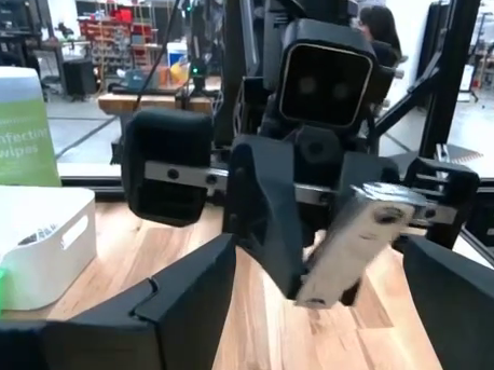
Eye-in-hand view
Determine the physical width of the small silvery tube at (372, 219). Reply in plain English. Something like 0.017 meters.
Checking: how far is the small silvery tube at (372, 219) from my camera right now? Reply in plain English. It's 0.097 meters away.
